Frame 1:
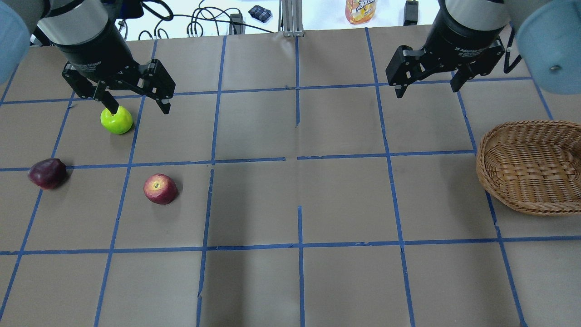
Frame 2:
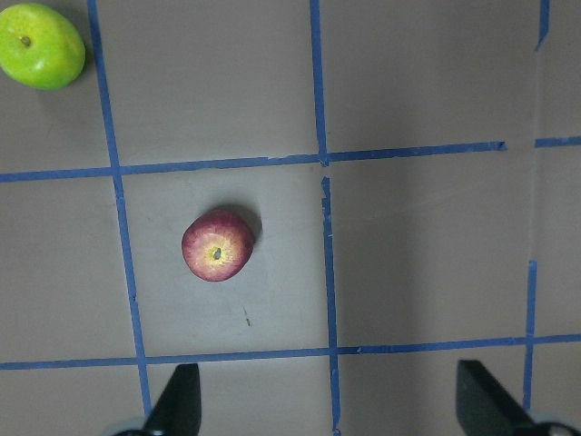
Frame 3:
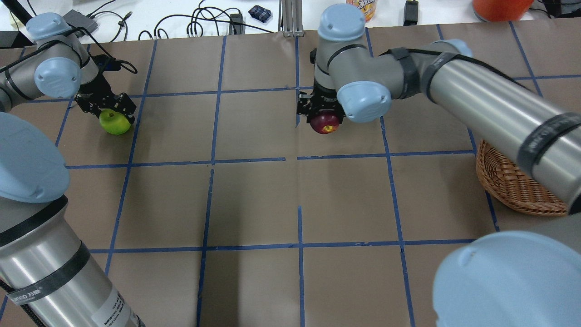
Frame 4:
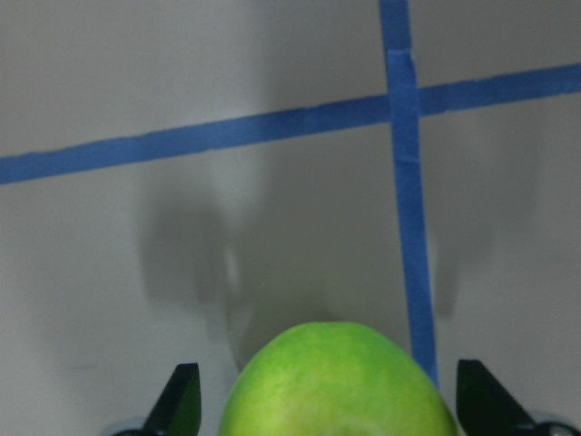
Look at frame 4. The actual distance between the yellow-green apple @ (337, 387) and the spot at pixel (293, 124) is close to 91 millimeters.
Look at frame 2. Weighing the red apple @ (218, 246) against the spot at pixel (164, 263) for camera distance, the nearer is the red apple @ (218, 246).
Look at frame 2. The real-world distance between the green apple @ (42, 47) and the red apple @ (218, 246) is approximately 260 millimeters.
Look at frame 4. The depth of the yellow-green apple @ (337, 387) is 128 millimeters.
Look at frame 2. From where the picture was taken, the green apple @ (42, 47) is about 408 millimeters away.
